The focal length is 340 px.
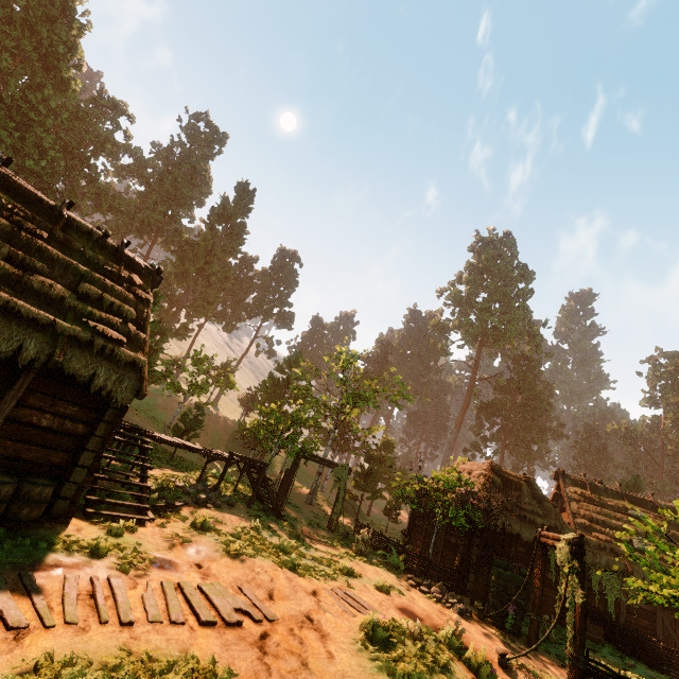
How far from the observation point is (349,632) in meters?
7.46

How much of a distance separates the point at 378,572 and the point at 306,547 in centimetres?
319

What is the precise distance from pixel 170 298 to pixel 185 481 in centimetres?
3547

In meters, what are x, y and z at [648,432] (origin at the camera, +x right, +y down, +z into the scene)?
(49.02, 14.71, 53.81)

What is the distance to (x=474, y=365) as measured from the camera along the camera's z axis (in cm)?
5997

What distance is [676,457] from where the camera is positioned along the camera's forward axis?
4750 cm

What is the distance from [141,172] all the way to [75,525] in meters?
54.1

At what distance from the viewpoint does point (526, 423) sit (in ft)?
174

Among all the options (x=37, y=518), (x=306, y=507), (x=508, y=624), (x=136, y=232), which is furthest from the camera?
(x=136, y=232)

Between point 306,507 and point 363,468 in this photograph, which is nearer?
point 306,507

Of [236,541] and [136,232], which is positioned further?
[136,232]

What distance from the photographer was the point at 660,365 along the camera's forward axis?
55.7m

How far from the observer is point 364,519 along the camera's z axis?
107 feet

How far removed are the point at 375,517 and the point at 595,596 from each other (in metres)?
23.5

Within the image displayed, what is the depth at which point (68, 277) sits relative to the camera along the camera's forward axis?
9570 mm

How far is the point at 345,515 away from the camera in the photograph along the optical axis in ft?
102

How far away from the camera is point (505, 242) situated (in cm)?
6475

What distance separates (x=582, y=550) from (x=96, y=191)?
161 ft

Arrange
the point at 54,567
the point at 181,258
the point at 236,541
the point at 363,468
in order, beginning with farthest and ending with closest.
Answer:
the point at 181,258 > the point at 363,468 > the point at 236,541 > the point at 54,567

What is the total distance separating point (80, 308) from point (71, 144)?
121ft

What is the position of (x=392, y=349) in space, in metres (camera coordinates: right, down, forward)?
(9.59, 1.84, 62.00)

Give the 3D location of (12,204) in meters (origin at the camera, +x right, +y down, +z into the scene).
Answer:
(-9.00, -3.72, 9.34)

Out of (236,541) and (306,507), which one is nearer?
(236,541)
